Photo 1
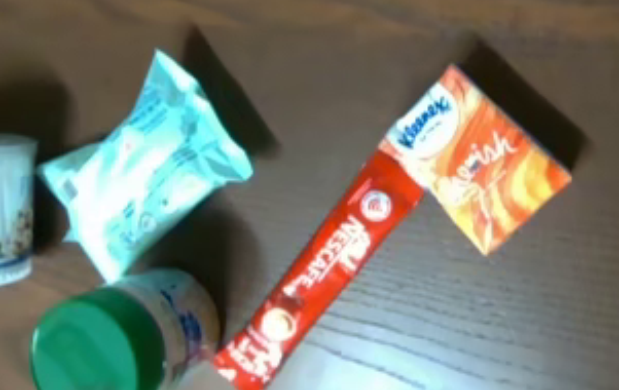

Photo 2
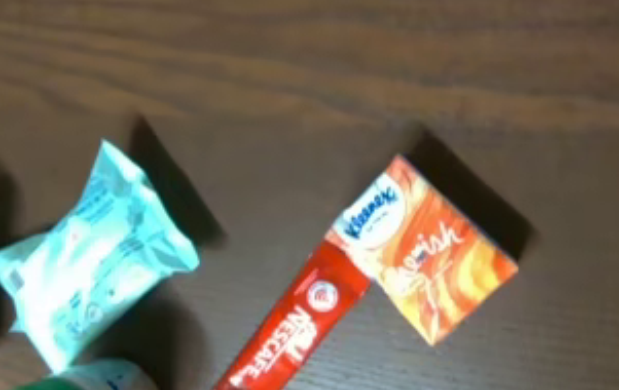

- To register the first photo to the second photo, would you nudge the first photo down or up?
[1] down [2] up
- [1]
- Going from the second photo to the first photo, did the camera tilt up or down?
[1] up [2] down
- [2]
